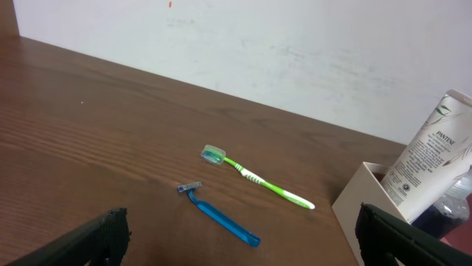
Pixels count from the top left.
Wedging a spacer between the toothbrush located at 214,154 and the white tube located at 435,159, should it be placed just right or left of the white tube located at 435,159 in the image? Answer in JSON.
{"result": "left"}
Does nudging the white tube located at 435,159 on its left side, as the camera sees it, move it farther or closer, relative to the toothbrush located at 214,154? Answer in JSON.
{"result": "farther"}
